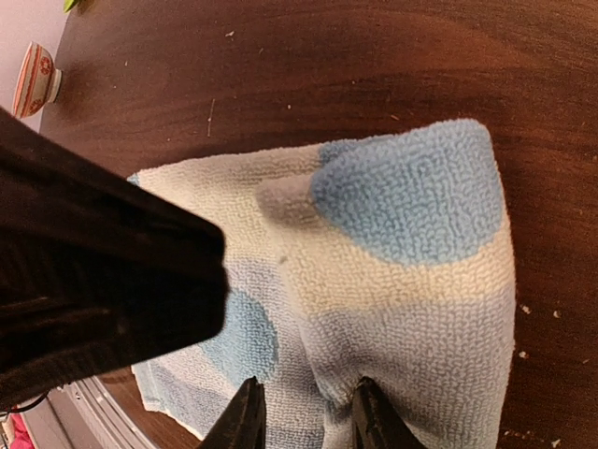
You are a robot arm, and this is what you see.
### In the wrist camera image, what side-to-side and up-down translation aligns the tool tip with the towel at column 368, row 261? (in centimeters)
Roughly 1.3 centimeters to the right and 5.1 centimeters up.

### How far does the camera sit from the towel? (in centimeters)
Somewhere near 6.9 centimeters.

